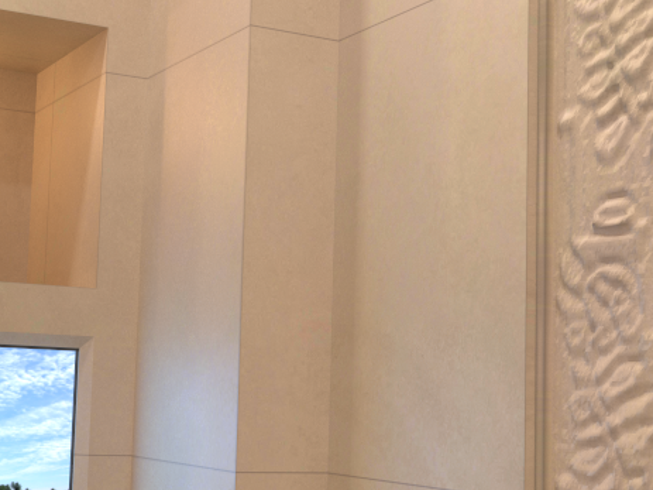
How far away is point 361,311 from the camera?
1.77 metres

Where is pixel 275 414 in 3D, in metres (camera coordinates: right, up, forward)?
(-0.07, -0.24, 1.78)

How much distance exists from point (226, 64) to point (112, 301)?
18.1 inches

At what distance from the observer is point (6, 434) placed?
6.44 feet

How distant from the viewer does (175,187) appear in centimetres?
199

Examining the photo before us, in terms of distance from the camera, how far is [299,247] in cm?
182

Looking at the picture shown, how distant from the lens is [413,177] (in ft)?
5.56

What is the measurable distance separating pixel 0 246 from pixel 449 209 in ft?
3.49

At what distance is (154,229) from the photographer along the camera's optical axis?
205cm

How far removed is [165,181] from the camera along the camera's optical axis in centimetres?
203

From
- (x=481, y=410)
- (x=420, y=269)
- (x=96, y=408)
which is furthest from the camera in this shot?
(x=96, y=408)

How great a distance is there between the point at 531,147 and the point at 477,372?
28 centimetres

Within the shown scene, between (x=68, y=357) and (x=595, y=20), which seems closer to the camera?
(x=595, y=20)

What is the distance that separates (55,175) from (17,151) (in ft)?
0.52

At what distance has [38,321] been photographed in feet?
6.52

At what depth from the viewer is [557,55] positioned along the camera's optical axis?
59.6 inches

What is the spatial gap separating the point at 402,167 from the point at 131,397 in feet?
2.15

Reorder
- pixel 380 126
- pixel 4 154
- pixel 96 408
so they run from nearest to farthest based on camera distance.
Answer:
pixel 380 126 < pixel 96 408 < pixel 4 154

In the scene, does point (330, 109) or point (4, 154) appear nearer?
point (330, 109)

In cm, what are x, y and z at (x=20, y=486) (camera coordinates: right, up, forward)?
(-49, -39, 197)

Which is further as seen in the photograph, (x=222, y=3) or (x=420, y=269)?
(x=222, y=3)

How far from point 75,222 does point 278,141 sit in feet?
1.68

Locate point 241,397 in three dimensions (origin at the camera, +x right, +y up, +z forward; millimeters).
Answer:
(-119, -214, 1753)
